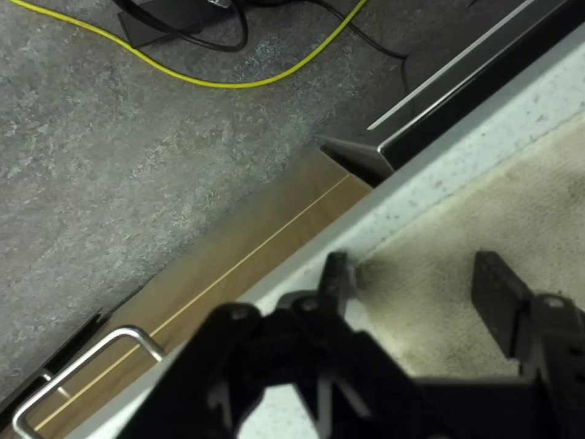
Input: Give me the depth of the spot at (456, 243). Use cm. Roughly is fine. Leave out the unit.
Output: 17
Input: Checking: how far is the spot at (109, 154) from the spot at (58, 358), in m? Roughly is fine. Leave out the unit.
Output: 0.49
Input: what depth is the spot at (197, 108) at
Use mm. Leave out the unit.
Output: 1058
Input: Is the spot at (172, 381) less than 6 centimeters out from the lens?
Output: No
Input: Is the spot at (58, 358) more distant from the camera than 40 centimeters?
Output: Yes
